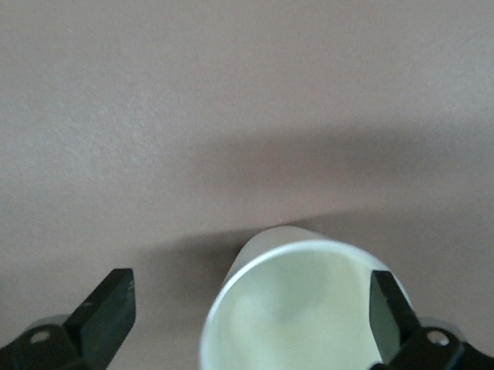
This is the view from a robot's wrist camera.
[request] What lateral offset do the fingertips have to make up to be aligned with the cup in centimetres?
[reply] right by 1.7 cm
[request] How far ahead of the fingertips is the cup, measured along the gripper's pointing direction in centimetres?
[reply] approx. 4.9 cm
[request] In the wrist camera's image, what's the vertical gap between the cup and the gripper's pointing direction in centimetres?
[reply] down by 4.1 cm
